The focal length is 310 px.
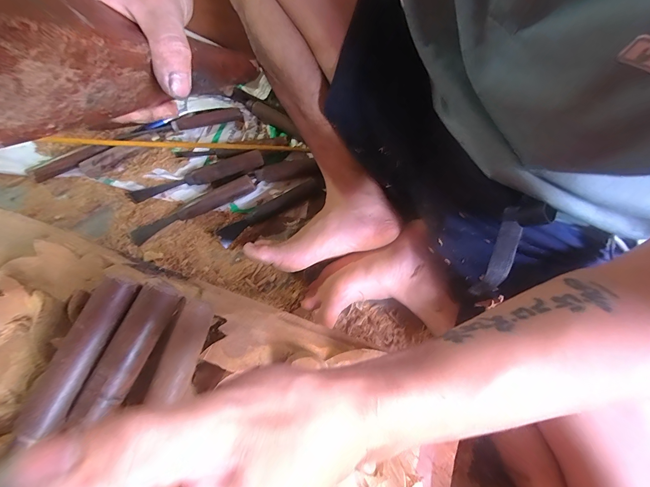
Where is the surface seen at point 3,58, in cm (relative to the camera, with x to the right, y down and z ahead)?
(-11.6, -6.7, 11.4)

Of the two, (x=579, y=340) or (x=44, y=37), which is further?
(x=579, y=340)

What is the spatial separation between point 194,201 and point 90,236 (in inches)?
6.97

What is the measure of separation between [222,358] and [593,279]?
0.27 meters

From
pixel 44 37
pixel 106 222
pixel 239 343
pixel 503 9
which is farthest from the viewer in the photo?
pixel 106 222

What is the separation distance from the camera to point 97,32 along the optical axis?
15.0cm

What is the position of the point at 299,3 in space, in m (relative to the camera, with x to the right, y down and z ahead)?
(-0.029, -0.278, 0.352)

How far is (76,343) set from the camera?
0.23 meters

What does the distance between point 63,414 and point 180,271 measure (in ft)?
0.86

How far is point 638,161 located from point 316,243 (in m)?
0.31

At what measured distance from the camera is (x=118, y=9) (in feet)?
0.61

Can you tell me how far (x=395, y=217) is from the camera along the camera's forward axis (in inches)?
16.89

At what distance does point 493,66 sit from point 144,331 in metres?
0.33

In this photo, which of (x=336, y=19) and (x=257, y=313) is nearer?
(x=257, y=313)

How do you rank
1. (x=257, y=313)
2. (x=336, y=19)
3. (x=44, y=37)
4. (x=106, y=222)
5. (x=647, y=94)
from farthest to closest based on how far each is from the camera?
(x=106, y=222), (x=336, y=19), (x=257, y=313), (x=647, y=94), (x=44, y=37)

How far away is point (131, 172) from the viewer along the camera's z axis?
0.52 meters

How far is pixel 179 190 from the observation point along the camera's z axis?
51.6 centimetres

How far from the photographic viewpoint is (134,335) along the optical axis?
23.7 cm

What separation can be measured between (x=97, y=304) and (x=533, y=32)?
14.17 inches

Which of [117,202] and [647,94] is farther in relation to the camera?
[117,202]

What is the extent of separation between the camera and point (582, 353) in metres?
0.16

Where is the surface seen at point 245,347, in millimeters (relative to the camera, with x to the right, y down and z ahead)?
(-67, 89, 265)

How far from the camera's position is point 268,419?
119 millimetres
